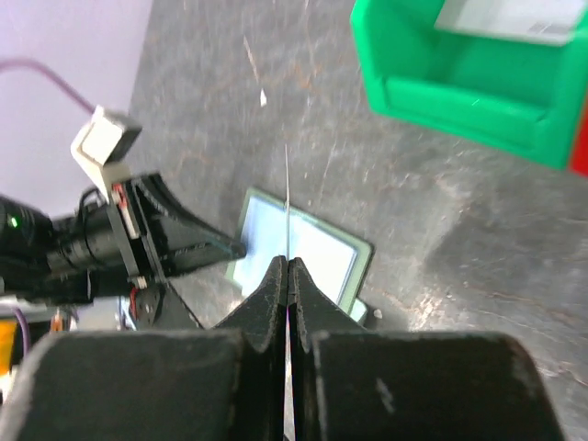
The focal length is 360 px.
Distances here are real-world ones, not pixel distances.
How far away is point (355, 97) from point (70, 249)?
0.283 meters

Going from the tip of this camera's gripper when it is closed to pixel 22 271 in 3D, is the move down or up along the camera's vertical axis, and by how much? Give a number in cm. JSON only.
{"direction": "down", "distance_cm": 2.3}

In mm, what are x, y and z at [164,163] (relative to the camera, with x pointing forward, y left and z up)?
(548, 195, 88)

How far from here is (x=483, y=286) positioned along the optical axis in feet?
0.699

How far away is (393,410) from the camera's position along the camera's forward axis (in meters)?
0.030

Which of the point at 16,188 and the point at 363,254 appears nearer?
the point at 363,254

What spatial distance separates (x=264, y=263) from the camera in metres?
0.351

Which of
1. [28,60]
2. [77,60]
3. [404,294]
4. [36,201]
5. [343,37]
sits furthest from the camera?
[36,201]

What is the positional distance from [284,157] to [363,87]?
0.330 ft

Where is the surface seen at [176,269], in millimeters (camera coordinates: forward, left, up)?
(351, 113, -47)

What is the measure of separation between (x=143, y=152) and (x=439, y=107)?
0.537m

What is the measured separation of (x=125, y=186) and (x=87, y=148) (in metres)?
0.045

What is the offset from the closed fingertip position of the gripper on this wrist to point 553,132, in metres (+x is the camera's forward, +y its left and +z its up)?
(0.007, -0.117, 0.057)

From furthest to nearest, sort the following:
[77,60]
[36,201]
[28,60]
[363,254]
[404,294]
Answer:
[36,201] → [77,60] → [28,60] → [363,254] → [404,294]

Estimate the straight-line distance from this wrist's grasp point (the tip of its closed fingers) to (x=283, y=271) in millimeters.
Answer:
26

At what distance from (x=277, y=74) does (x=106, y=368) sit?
0.376 m

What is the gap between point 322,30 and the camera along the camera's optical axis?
1.073 feet

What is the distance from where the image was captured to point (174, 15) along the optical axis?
57.1 centimetres

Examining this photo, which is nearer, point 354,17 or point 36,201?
point 354,17

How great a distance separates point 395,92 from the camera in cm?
21.7

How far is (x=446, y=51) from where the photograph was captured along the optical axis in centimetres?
23.4

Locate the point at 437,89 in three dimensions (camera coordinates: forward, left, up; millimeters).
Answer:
(195, -79, 72)

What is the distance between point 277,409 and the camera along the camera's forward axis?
0.063 m

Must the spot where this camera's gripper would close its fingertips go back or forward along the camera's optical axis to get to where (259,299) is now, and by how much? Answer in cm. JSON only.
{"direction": "back", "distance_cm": 5.2}

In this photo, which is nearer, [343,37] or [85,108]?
[343,37]

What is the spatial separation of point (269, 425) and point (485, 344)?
0.156ft

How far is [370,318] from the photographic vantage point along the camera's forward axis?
0.267 meters
